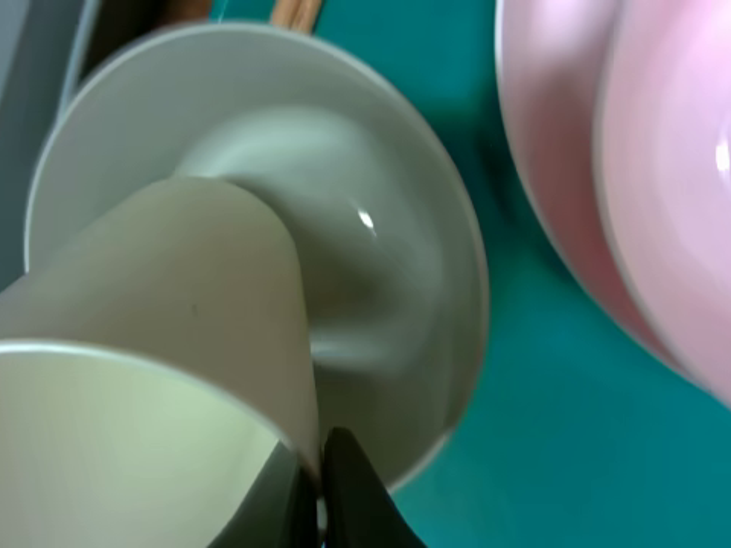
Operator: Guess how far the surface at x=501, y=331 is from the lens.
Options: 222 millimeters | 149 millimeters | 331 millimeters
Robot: 149 millimeters
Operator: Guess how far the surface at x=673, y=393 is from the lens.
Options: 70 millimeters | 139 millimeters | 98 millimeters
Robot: 139 millimeters
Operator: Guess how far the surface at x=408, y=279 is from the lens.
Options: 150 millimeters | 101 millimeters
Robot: 150 millimeters
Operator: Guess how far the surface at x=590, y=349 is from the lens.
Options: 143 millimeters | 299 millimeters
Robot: 143 millimeters
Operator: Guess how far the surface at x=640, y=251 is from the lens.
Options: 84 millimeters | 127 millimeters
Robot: 127 millimeters
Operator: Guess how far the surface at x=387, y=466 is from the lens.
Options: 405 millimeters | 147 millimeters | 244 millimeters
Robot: 147 millimeters
